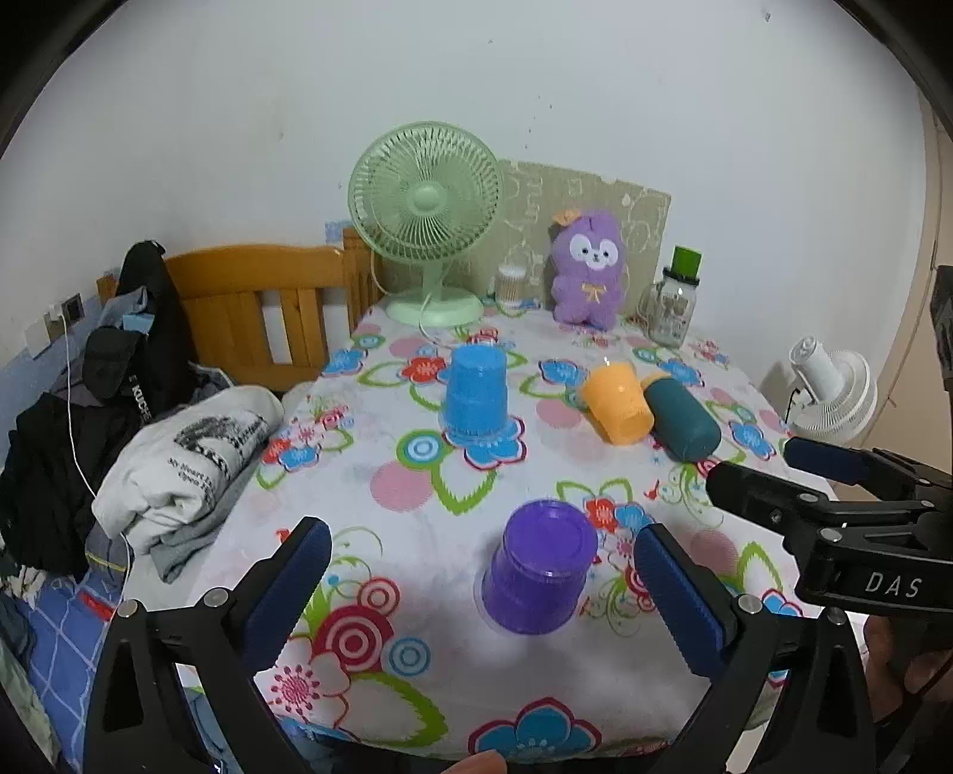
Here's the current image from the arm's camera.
Towing the green fan and the purple cup near column 534, row 579 away from the lens together, is the purple cup near column 534, row 579 the trailing one?
Answer: Yes.
If a portrait-mode effect kept the foreground crisp and blurred the background, which of the purple cup near column 534, row 579 or the blue cup near column 475, row 404 would end up sharper?
Answer: The purple cup.
Sorting items by how far they are from the camera, farthest first, does the blue cup near column 475, row 404 come after the purple plush toy?
Answer: Yes.
If a slot were cut just big enough for the orange cup near column 613, row 396 to pass through lying flat, could the purple plush toy also pass through it?
Answer: No.
A point one quarter of the way from the green fan toward the purple plush toy lies on which side of the green fan, left or right?
Answer: Right.
If a person has spotted the green fan, is looking leftward in the picture the right advice for finding the purple plush toy?
Answer: No.
